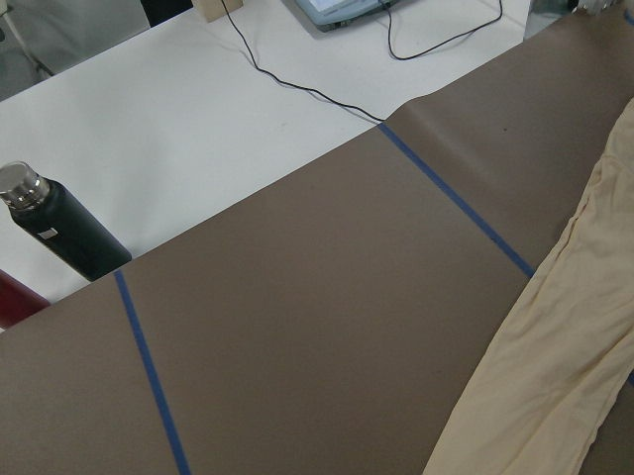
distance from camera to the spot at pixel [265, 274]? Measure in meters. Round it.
0.55 meters.
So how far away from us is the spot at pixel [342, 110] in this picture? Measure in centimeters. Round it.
83 centimeters.
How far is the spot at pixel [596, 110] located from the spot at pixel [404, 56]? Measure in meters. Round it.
0.38 meters.
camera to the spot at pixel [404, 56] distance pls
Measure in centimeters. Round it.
87 centimeters.
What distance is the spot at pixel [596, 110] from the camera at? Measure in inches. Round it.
24 inches.
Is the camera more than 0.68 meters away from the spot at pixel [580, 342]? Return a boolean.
False
